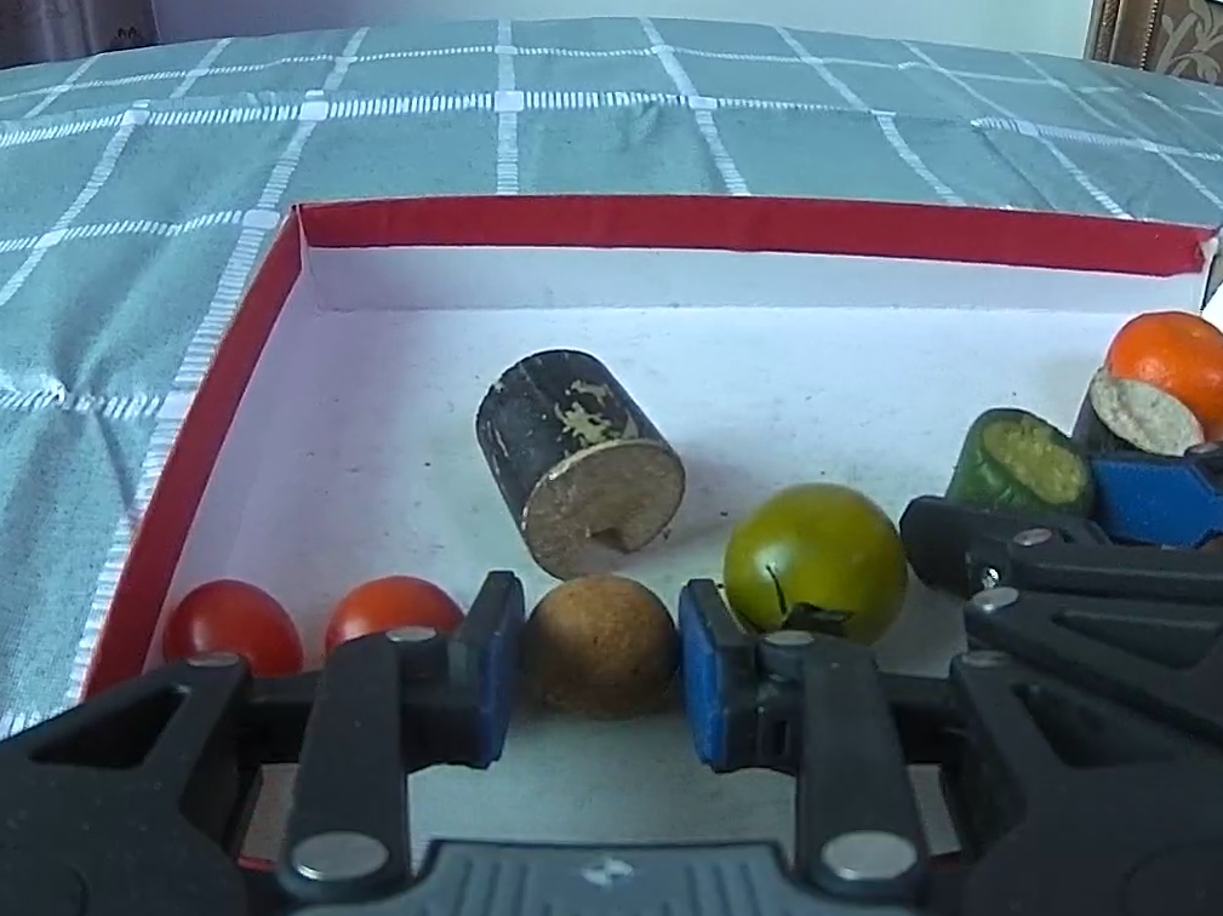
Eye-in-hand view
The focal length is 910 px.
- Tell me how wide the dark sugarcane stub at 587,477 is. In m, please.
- 0.031m
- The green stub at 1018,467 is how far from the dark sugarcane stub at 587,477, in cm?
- 8.8cm
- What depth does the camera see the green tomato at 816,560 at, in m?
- 0.152m
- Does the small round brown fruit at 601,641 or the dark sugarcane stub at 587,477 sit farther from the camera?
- the dark sugarcane stub
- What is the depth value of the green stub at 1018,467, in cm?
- 17.0cm
